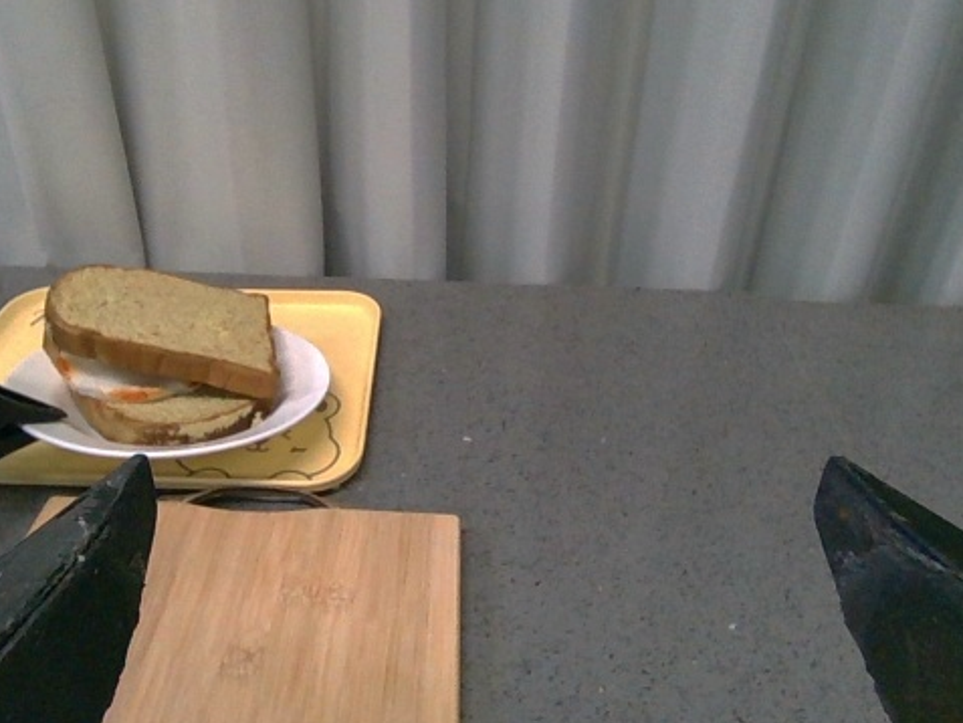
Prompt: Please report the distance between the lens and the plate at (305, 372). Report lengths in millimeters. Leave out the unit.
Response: 537

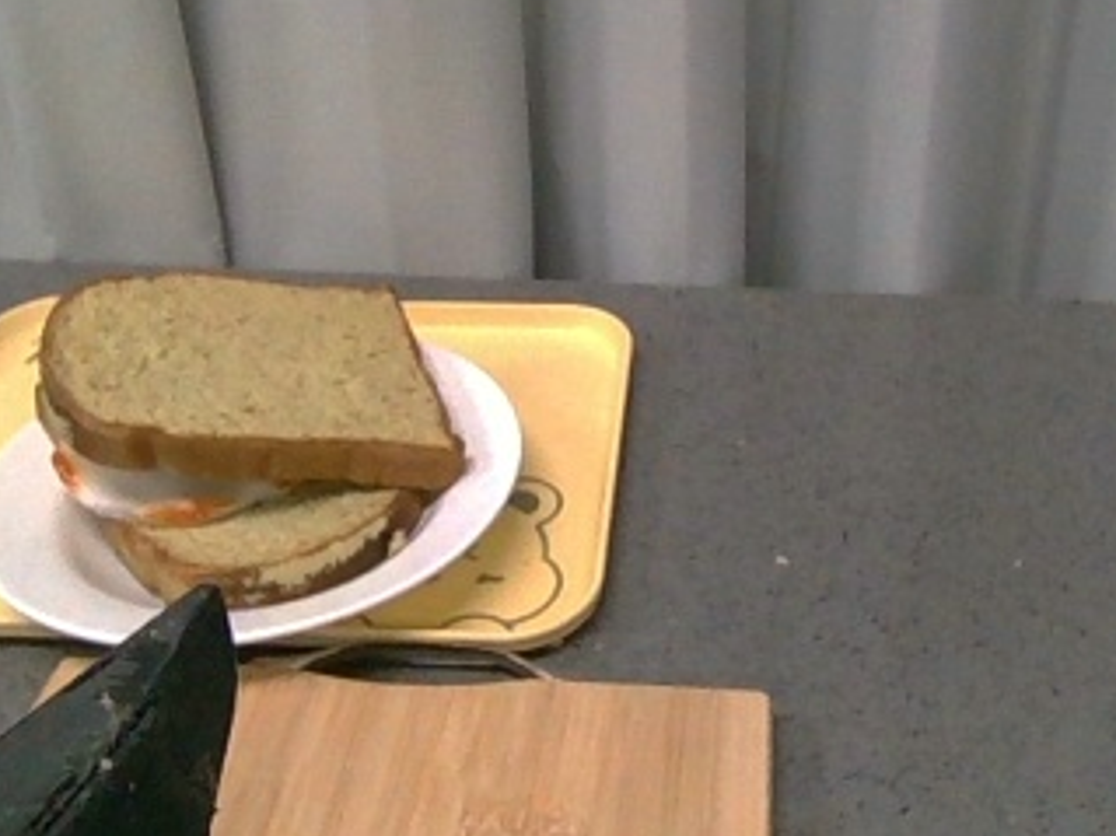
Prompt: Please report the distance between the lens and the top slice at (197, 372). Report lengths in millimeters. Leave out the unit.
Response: 497

